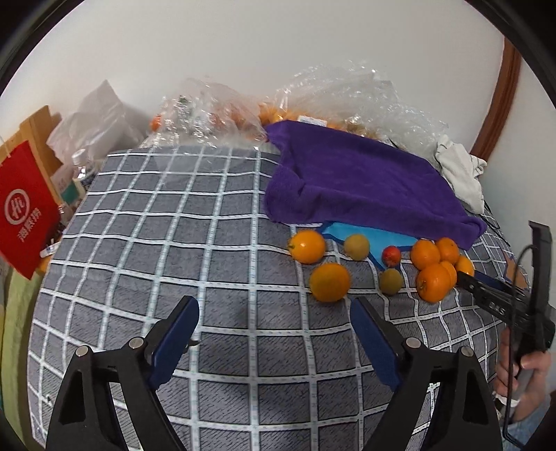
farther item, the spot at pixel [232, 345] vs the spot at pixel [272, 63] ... spot at pixel [272, 63]
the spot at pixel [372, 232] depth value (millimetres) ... 239
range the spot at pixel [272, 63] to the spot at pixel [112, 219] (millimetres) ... 444
